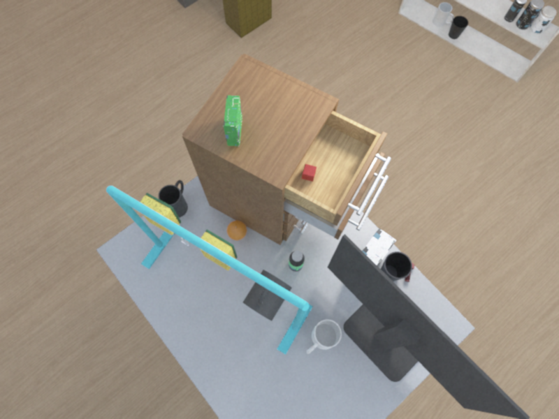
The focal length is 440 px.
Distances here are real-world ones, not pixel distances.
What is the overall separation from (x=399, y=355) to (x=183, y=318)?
2.097 feet

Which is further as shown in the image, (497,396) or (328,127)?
(328,127)

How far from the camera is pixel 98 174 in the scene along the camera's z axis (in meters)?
2.307

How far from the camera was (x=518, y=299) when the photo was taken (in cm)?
210.0

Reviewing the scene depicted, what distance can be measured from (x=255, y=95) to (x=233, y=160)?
0.181 metres

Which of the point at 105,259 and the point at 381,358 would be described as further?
the point at 105,259

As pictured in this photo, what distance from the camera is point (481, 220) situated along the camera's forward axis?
2.237 metres

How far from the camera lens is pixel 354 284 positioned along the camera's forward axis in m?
1.192

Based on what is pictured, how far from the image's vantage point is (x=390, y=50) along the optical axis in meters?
2.596

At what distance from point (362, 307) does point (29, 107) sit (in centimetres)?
214.7

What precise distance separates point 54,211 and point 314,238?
149.1 cm

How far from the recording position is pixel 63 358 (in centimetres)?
199.3

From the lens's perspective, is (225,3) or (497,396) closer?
(497,396)

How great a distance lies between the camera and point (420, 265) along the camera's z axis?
84.79 inches

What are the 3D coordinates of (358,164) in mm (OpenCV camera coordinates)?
(194, -111, 1094)

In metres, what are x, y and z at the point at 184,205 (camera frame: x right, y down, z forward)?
(-0.298, -0.012, 1.397)

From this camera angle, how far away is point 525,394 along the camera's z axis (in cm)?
195.8
